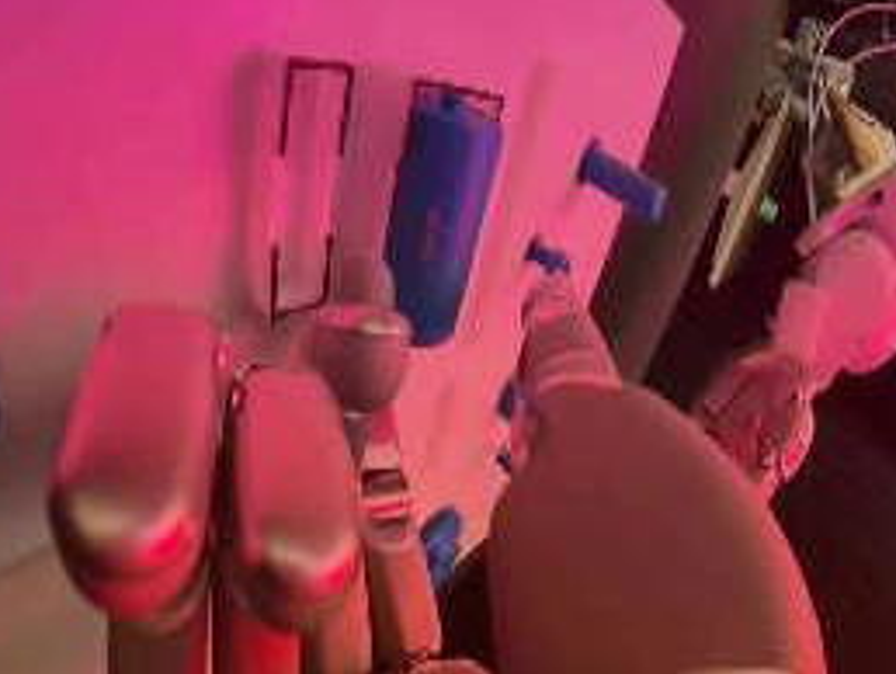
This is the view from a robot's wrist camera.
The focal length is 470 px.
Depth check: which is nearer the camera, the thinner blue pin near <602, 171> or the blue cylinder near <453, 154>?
blue cylinder

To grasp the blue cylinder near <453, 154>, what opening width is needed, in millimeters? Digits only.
27

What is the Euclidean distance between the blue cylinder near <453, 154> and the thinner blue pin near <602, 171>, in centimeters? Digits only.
12.5

